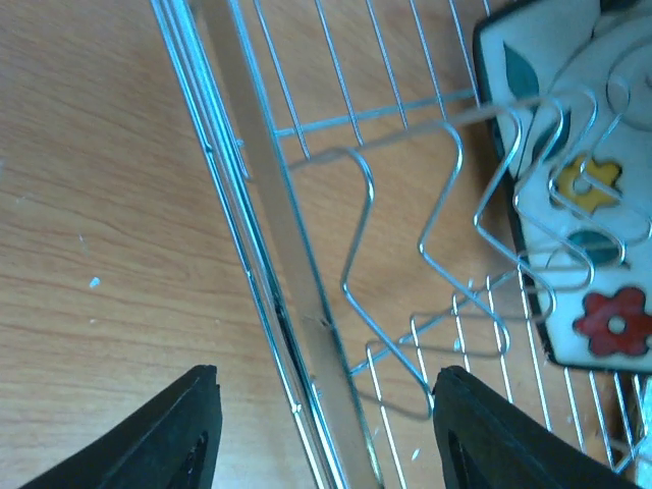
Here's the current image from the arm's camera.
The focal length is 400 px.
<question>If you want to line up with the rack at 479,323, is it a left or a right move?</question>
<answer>That's right.</answer>
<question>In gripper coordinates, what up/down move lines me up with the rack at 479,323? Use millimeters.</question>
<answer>Go 86 millimeters down.</answer>
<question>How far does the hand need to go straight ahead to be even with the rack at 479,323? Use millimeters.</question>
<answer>Still 147 millimeters.</answer>
